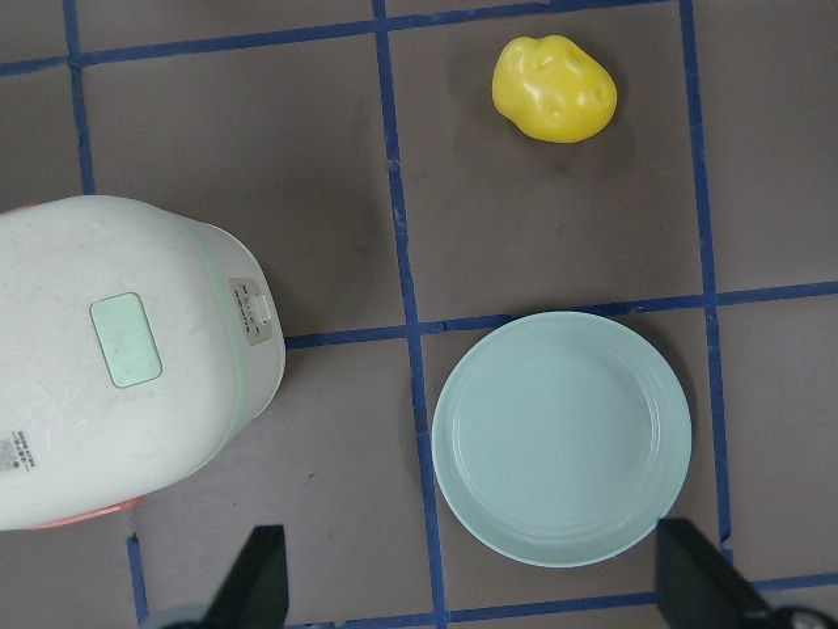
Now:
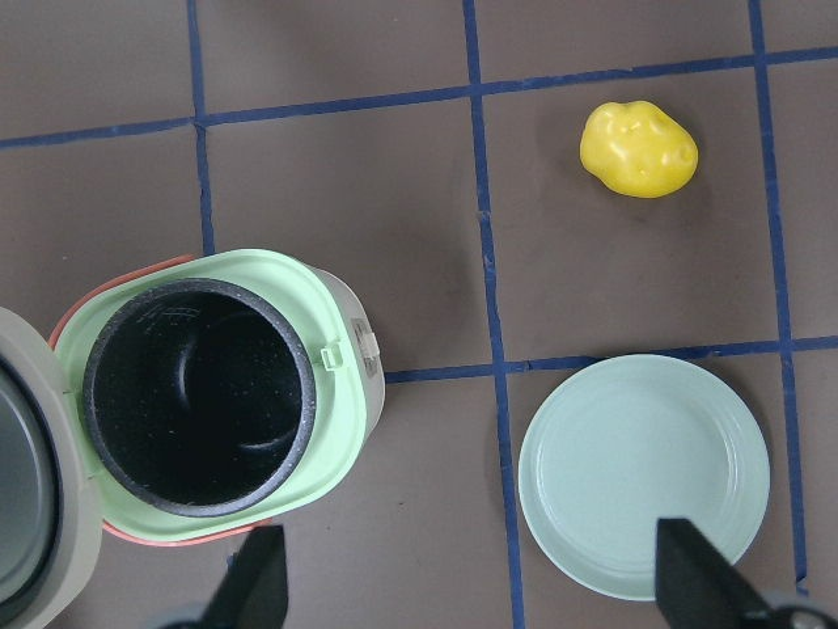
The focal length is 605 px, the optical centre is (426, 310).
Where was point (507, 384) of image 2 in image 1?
[421, 346]
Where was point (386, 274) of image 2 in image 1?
[288, 230]
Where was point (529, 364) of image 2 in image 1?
[444, 325]
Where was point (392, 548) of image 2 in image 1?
[302, 523]
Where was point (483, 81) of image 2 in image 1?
[389, 16]
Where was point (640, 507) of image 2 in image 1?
[560, 472]
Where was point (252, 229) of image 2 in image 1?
[137, 183]
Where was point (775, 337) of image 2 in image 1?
[700, 291]
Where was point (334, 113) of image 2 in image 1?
[225, 51]
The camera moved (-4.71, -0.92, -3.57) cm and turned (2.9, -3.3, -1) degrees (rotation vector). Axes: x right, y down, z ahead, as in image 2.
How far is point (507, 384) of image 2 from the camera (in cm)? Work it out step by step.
Same point in image 1: (421, 346)
Lens distortion: small
Without the rotation = (421, 346) rotated by (-2.9, 3.3, 1) degrees = (455, 377)
Parallax in x = 455 − 507 = -52 px
Pixels from centre = 455 − 426 = 29 px
Depth = (focal length × move right − pixels from centre × move ahead) / parallax = (605 × (-4.71) − 29 × (-3.57)) / (-52) = (-2849.55 − (-103.53)) / (-52) = -2746.02 / (-52) = 52.8 cm
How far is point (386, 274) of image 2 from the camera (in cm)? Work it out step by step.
Same point in image 1: (288, 230)
Lens distortion: small
Without the rotation = (288, 230) rotated by (-2.9, 3.3, 1) degrees = (326, 260)
Parallax in x = 326 − 386 = -60 px
Pixels from centre = 326 − 426 = -100 px
Depth = (focal length × move right − pixels from centre × move ahead) / parallax = (605 × (-4.71) − (-100) × (-3.57)) / (-60) = (-2849.55 − 357) / (-60) = -3206.55 / (-60) = 53.4 cm
